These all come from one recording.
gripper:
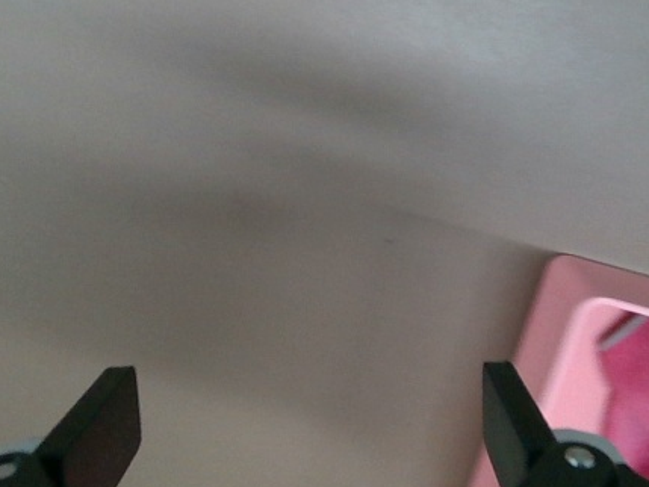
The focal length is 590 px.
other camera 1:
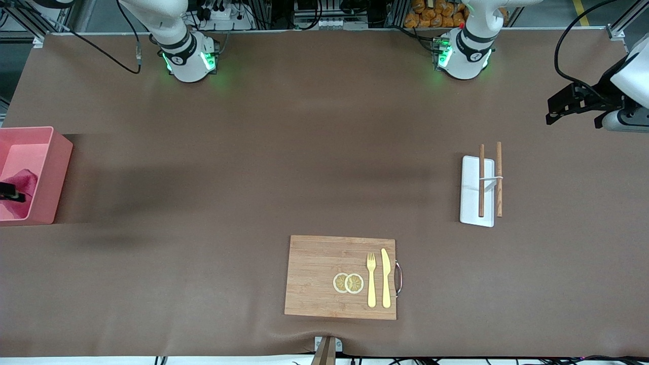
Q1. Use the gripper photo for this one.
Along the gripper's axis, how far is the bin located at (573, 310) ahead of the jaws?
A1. 16.4 cm

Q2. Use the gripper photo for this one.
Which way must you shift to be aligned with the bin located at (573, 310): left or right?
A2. right

